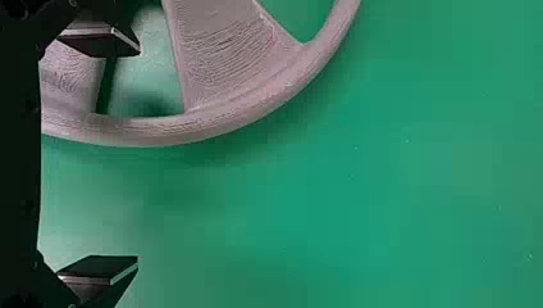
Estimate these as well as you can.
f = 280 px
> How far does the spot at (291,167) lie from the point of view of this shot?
About 9.8 inches.
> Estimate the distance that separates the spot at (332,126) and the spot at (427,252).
About 6.2 inches.
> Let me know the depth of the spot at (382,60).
About 10.1 inches.
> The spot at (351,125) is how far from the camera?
About 10.0 inches.
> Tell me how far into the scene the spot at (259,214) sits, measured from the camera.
About 9.7 inches.
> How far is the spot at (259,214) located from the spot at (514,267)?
About 10.9 inches.
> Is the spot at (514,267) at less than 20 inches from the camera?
Yes.
